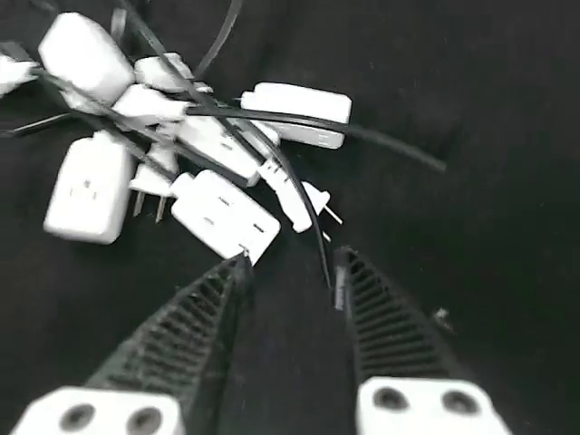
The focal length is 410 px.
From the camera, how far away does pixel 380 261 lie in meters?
0.222

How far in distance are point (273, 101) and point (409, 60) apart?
3.70 inches

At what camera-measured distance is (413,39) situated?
0.810ft

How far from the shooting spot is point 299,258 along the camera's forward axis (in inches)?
8.72

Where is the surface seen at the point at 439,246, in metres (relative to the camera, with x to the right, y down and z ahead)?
(0.084, 0.019, 0.225)

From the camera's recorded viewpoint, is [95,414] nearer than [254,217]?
Yes

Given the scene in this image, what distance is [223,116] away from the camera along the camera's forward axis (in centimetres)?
20.3

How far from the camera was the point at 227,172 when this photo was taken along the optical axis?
20.9cm

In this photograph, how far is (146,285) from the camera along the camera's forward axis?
0.713 feet

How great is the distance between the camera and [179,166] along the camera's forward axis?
0.223 meters

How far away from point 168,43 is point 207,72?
29 millimetres

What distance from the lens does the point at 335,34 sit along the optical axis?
246 mm

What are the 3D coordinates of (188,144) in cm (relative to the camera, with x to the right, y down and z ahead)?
(-5.0, -3.5, 21.2)

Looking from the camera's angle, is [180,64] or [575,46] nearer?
[180,64]

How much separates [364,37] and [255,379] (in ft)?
0.664

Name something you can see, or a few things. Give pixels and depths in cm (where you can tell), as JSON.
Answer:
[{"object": "small plug", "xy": [294, 205], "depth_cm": 21.1}, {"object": "black cord", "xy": [315, 222]}, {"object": "long white block", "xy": [299, 101], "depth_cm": 20.6}, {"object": "outlet block", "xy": [226, 214], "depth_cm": 20.2}]

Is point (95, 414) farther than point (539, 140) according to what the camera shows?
No

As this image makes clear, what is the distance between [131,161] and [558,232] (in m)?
0.236
